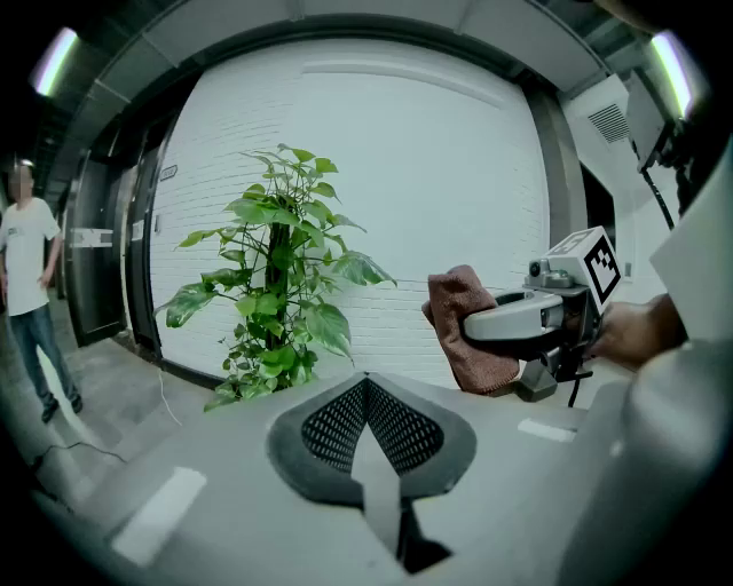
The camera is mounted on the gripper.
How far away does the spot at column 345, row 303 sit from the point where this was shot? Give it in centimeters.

105 cm.

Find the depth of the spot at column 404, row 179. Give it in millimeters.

912 mm.

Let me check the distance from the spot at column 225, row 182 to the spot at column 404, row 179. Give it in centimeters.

120 cm.

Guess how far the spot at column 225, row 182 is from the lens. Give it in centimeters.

86 cm.

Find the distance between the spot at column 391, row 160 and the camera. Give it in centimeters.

89 cm.

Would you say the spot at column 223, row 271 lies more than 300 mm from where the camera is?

Yep.

